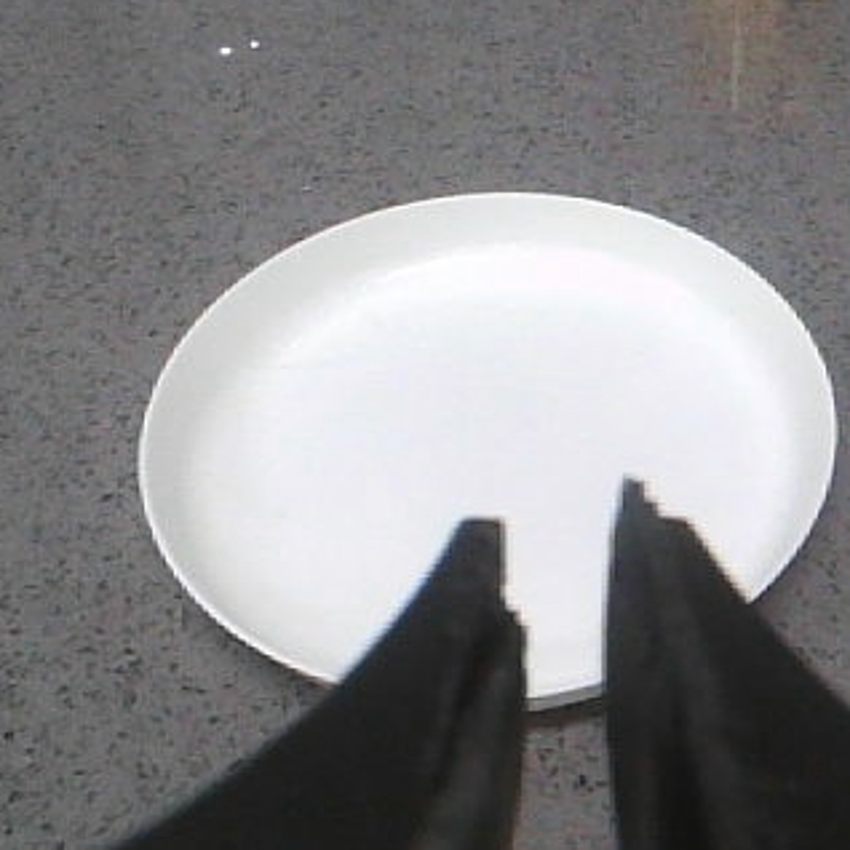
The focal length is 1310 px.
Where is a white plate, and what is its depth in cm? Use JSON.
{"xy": [439, 362], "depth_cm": 39.7}
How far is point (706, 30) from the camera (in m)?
0.545
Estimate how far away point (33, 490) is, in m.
0.363
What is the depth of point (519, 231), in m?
0.427
